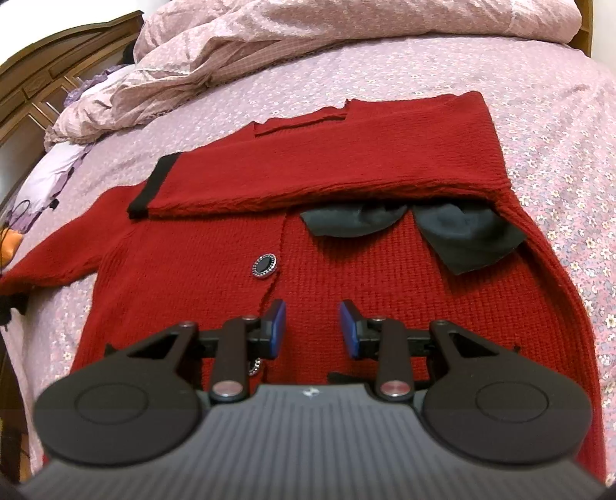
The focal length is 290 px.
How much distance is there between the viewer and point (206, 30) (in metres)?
0.573

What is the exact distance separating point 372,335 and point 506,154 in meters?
0.242

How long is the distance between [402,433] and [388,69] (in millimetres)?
501

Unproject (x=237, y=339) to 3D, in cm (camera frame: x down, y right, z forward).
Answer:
(3.0, -2.2, 7.9)

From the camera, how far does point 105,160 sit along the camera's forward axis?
564 mm

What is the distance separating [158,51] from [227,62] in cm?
25.4

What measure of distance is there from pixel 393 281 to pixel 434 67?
1.313 feet

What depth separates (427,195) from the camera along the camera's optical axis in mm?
198

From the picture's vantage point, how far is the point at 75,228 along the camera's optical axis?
0.278 m

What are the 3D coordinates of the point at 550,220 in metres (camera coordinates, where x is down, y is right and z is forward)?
(-0.013, 0.189, 0.169)

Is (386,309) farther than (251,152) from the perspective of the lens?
No

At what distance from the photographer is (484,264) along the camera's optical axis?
149mm

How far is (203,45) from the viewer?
0.541 m

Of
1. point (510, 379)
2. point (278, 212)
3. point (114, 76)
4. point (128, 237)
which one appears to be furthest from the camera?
point (114, 76)

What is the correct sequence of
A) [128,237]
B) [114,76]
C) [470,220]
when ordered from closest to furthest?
[470,220], [128,237], [114,76]

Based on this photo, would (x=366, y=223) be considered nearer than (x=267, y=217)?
Yes

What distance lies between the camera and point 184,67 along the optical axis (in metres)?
0.554

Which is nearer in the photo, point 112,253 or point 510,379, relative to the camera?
point 510,379

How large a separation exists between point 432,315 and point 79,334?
13.31 inches

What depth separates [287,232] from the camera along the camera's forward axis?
0.227 meters

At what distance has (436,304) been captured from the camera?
15.9 cm

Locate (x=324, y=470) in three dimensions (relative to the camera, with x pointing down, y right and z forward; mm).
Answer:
(38, 2, 35)

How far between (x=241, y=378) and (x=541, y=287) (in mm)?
180
